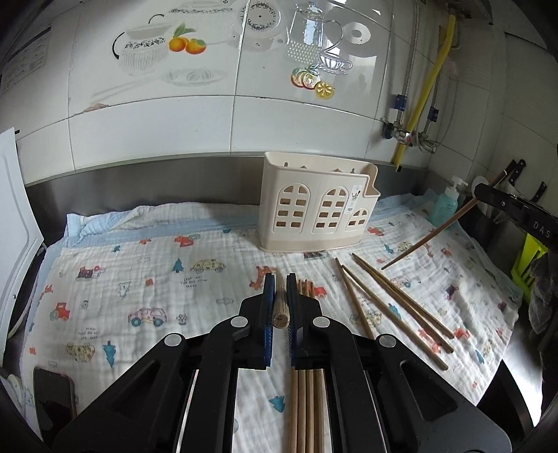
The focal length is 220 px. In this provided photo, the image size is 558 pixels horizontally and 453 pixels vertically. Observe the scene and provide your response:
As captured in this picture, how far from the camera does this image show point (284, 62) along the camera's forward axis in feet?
1.016

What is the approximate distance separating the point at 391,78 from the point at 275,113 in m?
0.319

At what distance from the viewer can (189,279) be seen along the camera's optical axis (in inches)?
10.53

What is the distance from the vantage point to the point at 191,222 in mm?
361

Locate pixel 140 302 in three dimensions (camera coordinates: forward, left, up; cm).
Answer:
(21.9, 18.1, -9.8)

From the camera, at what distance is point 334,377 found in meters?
0.052

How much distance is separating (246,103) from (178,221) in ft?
0.802

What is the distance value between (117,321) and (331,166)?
38.8 cm

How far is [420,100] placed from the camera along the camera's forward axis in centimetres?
40.5

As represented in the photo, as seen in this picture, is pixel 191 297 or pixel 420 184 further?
pixel 420 184

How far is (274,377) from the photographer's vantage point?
0.182 m

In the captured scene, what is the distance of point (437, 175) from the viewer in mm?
577

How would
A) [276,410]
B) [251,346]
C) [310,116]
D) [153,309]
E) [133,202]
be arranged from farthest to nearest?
[310,116] > [133,202] > [153,309] > [276,410] > [251,346]

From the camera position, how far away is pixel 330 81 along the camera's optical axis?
35.7cm

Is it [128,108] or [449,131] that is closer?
[128,108]

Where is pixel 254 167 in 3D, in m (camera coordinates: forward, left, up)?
(0.390, 0.051, 0.109)

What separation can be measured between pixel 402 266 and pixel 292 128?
0.341 metres

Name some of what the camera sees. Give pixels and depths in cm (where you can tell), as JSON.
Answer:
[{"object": "cream utensil holder", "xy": [317, 208], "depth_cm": 30.8}, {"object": "phone", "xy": [52, 400]}, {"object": "patterned cloth", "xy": [157, 278], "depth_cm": 25.6}, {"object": "wooden chopstick", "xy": [280, 309]}]
